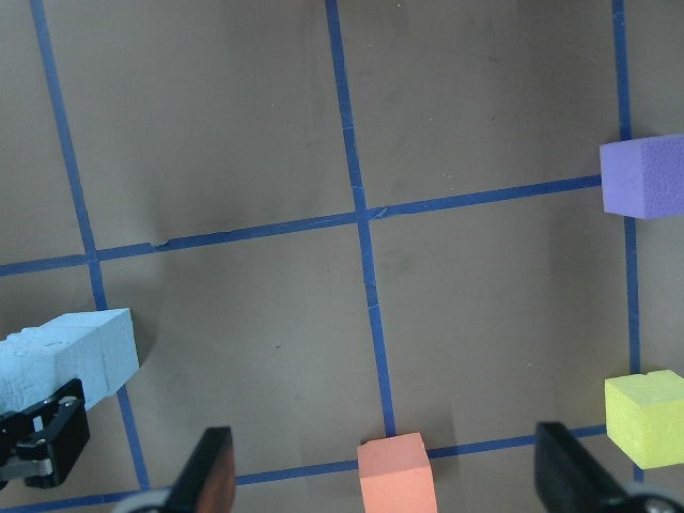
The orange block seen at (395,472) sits 28.8 cm from the gripper's fingertips.
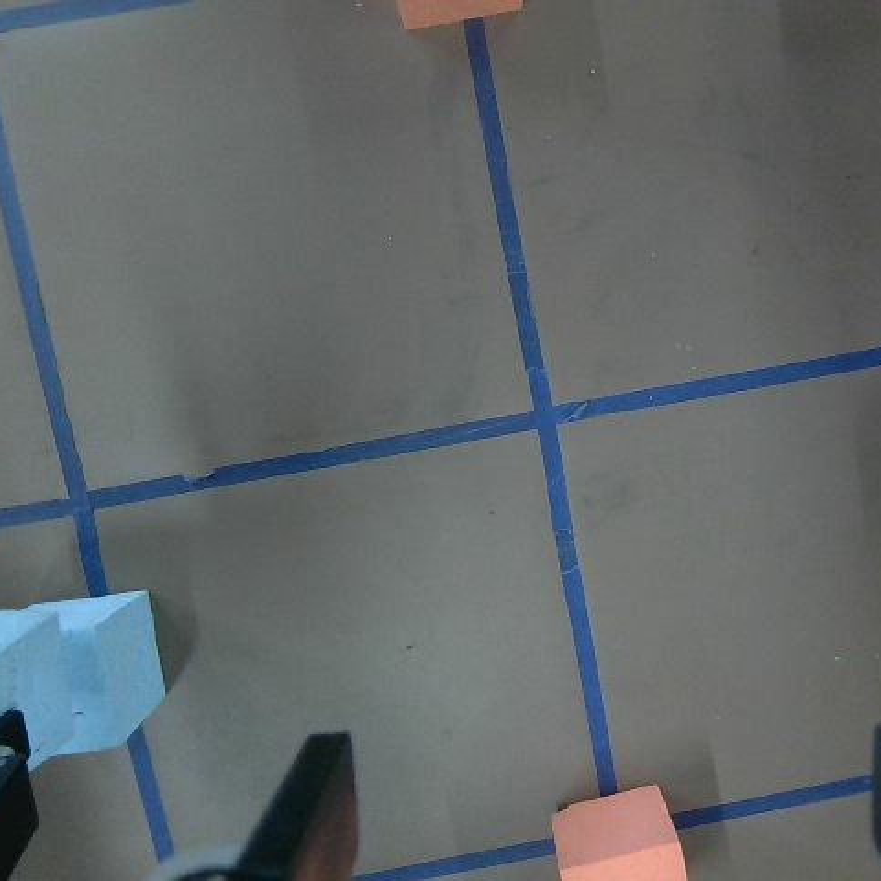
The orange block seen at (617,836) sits 31.0 cm from the gripper's fingertips.
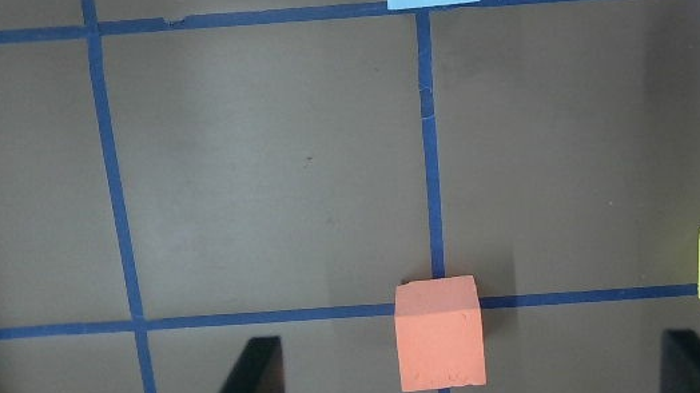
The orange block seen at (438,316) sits 28.6 cm from the gripper's fingertips.
